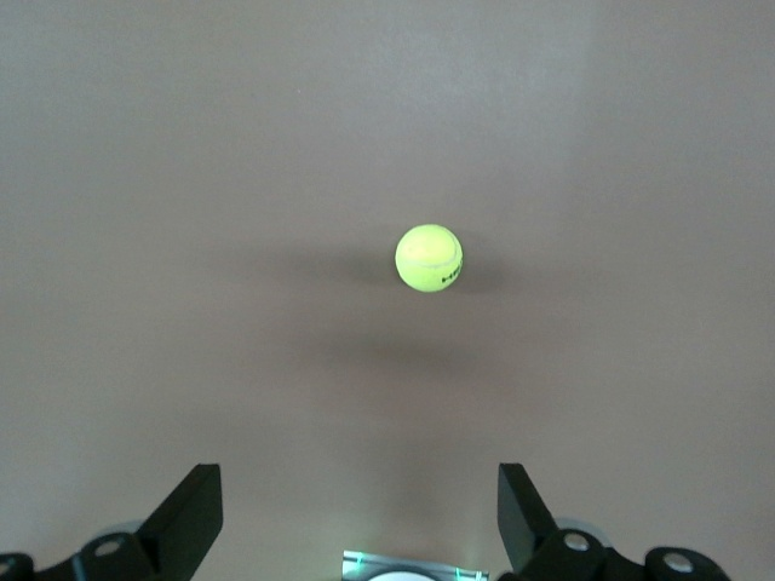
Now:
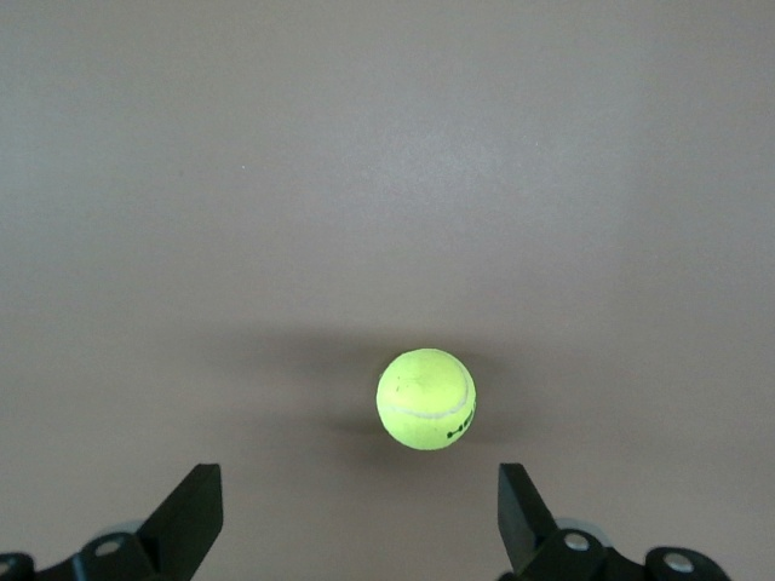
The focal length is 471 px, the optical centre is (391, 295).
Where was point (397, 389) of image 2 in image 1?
[409, 249]
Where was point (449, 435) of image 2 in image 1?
[443, 280]
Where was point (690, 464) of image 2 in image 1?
[610, 309]
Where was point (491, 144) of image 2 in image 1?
[481, 74]
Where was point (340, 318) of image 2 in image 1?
[370, 204]
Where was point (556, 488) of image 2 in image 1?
[517, 324]
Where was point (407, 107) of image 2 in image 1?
[420, 45]
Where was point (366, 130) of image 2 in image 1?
[389, 62]
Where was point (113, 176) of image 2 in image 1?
[203, 97]
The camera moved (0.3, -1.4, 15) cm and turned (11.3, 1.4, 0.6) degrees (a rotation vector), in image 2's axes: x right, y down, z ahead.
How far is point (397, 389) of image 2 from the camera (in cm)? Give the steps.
Same point in image 1: (409, 249)
Lens distortion: small
With the camera's turn undone = (409, 249) rotated by (-11.3, -1.4, -0.6) degrees = (397, 342)
Shift in y = 342 − 389 = -47 px
Pixels from centre = 342 − 295 = 47 px
Depth = (focal length × move down − pixels from centre × move ahead) / shift = (471 × (-1.4) − 47 × 15) / (-47) = (-659.4 − 705) / (-47) = -1364.4 / (-47) = 29.0 cm
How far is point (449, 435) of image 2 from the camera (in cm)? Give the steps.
Same point in image 1: (443, 280)
Lens distortion: small
With the camera's turn undone = (443, 280) rotated by (-11.3, -1.4, -0.6) degrees = (432, 373)
Shift in y = 373 − 435 = -62 px
Pixels from centre = 373 − 295 = 78 px
Depth = (focal length × move down − pixels from centre × move ahead) / shift = (471 × (-1.4) − 78 × 15) / (-62) = (-659.4 − 1170) / (-62) = -1829.4 / (-62) = 29.5 cm
